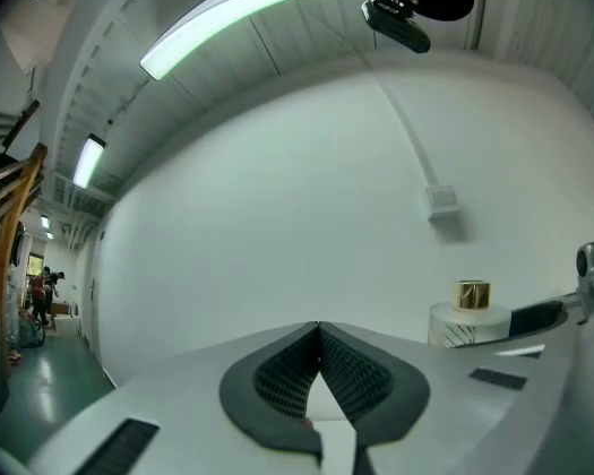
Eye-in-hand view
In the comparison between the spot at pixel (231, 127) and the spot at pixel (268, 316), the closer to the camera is the spot at pixel (268, 316).
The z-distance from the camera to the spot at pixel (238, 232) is 65.3 cm.
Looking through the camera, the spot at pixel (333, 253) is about 48.4 cm away.
